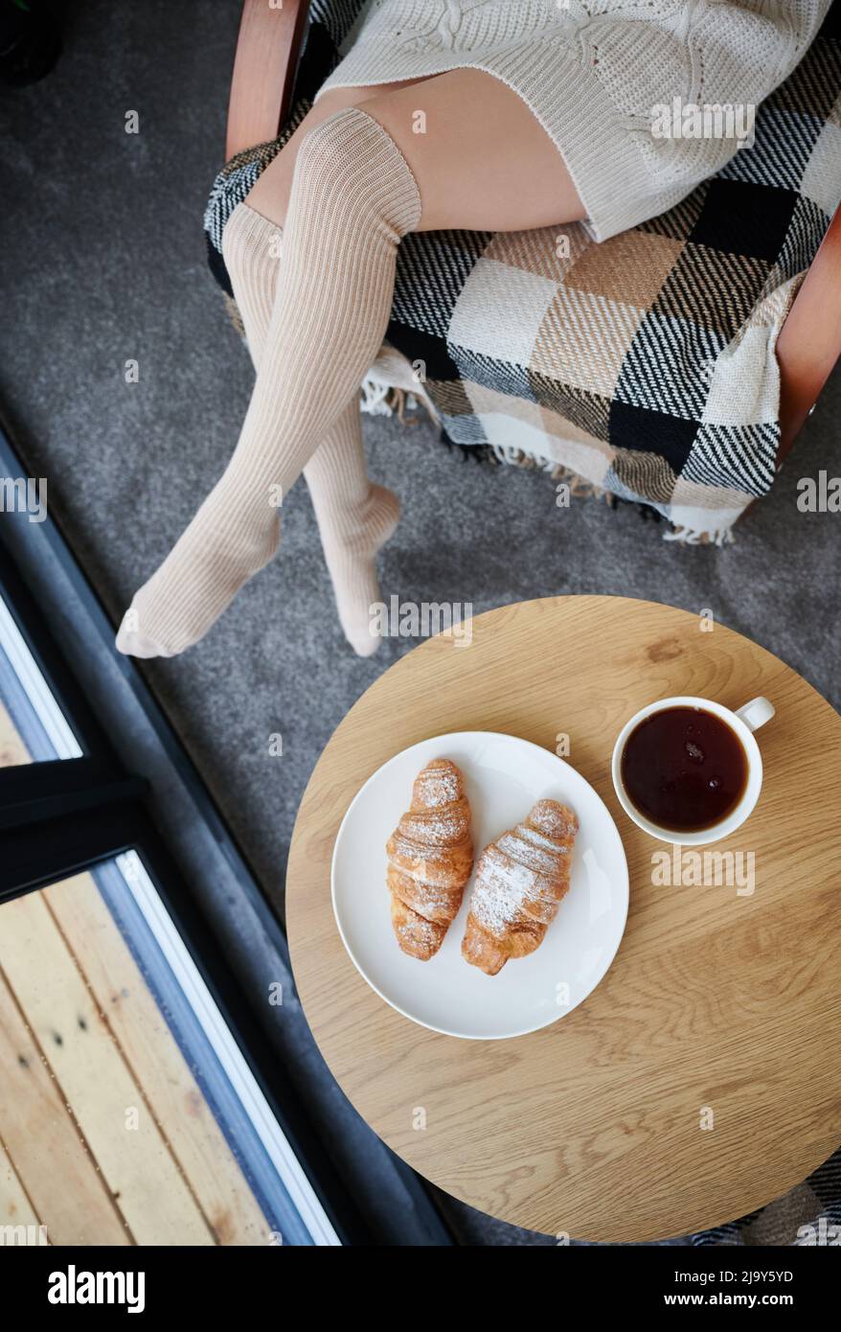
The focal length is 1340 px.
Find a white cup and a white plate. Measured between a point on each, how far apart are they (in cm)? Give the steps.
White cup: at (752, 755), depth: about 93.6 cm
White plate: at (494, 812), depth: about 101.8 cm
Gap across the image: about 18.3 cm
Depth gap = 101.8 - 93.6 = 8.2 cm
Straight-line distance = sqrt(gap across the image^2 + depth gap^2) = sqrt(18.3^2 + 8.2^2) = 20.1 cm
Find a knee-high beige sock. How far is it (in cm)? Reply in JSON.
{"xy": [293, 372], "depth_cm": 99.4}
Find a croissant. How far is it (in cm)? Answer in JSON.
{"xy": [429, 860], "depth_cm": 97.2}
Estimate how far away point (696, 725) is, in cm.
94.7
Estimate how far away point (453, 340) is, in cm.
114.7
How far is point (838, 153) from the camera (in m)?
1.107
